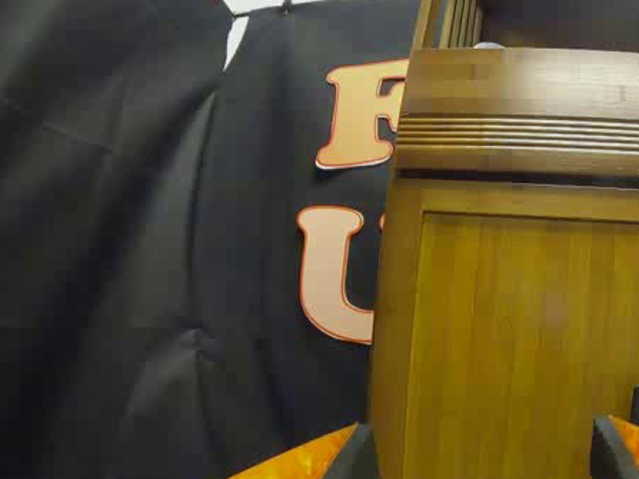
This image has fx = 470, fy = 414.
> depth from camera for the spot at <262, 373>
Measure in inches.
43.2 inches
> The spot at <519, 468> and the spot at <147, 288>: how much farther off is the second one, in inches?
26.7 inches
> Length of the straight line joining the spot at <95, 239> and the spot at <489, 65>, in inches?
32.9 inches
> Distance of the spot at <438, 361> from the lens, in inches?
14.8 inches
